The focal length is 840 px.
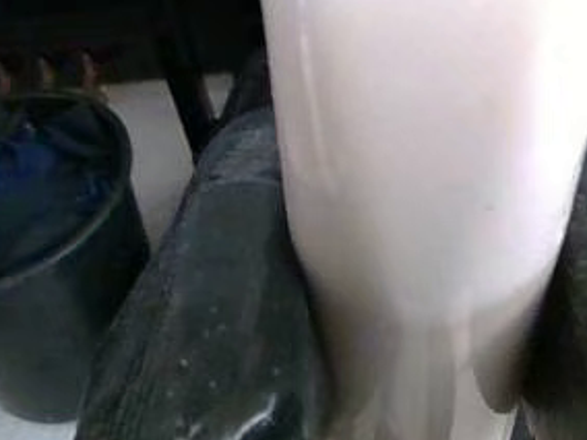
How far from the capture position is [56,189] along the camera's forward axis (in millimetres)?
841

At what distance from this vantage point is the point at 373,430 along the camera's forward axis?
0.237ft

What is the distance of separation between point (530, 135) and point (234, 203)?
0.025 meters

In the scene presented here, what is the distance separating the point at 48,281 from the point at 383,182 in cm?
76.6

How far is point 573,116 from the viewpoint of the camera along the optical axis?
0.055 metres

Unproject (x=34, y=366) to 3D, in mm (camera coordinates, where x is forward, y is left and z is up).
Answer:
(866, 266, -149)

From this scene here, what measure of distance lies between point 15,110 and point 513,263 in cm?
91.1

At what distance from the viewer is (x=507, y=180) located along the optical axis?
0.182ft

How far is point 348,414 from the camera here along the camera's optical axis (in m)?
0.072

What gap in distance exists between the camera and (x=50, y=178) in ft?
2.780

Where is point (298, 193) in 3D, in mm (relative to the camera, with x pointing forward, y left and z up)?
(62, 0, 2)

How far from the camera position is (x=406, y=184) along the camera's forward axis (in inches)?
2.19

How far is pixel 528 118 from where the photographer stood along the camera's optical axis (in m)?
0.053

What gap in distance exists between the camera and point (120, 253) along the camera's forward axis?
84.7 cm

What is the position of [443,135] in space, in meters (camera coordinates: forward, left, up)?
(0.054, -0.010, 0.006)
